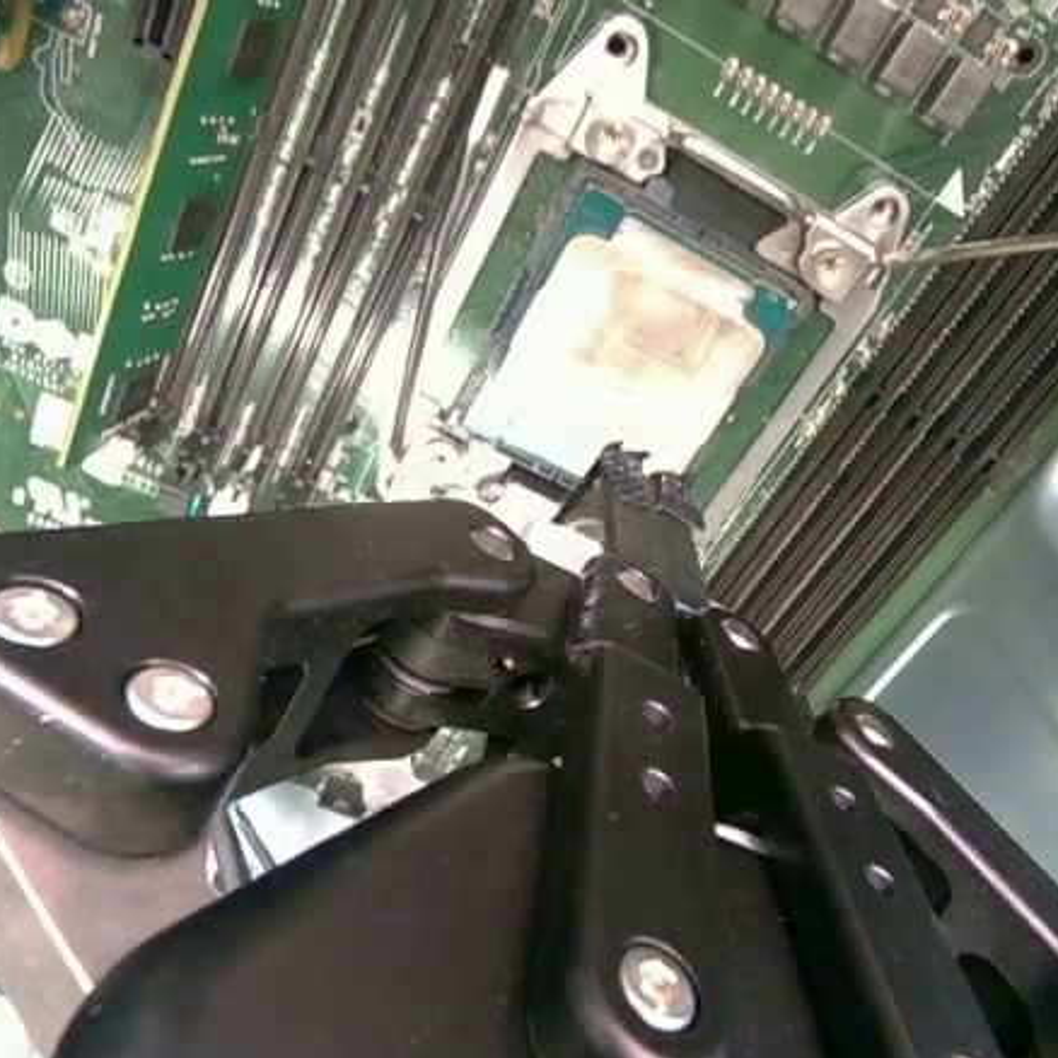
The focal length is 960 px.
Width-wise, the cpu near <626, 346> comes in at 4.4 centimetres.
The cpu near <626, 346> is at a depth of 18.1 centimetres.
